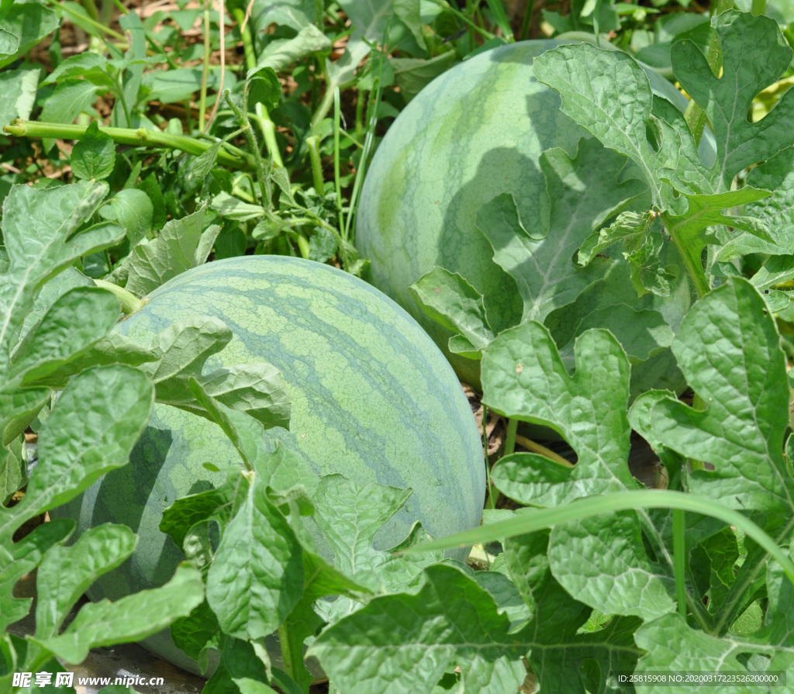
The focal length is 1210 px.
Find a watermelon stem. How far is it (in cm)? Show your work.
Location: (122, 296)
Edges: (94, 279), (139, 309)
Size in the image = √((139 - 94)² + (309 - 279)²) = 54 px
Physical size ≈ 3.1 cm
Depth = focal length · physical size / size in the image = 1210 · 3.1 / 54 = 69.5 cm
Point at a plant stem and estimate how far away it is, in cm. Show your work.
Location: (132, 139)
Edges: (5, 126), (253, 159)
Size in the image = √((253 - 5)² + (159 - 126)²) = 250 px
Physical size ≈ 17.2 cm
Depth = focal length · physical size / size in the image = 1210 · 17.2 / 250 = 83.2 cm
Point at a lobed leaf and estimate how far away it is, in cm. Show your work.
Location: (565, 226)
Edges: (523, 319), (606, 150)
Size in the image = √((606 - 523)² + (319 - 150)²) = 188 px
Physical size ≈ 11.6 cm
Depth = focal length · physical size / size in the image = 1210 · 11.6 / 188 = 74.7 cm
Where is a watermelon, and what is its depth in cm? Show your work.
Location: (333, 408)
Edges: (54, 513), (448, 367)
Size in the image = √((448 - 54)² + (513 - 367)²) = 420 px
Physical size ≈ 23.3 cm
Depth = focal length · physical size / size in the image = 1210 · 23.3 / 420 = 67.1 cm
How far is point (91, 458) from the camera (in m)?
0.537
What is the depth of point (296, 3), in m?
0.965
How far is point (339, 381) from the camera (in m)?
0.664
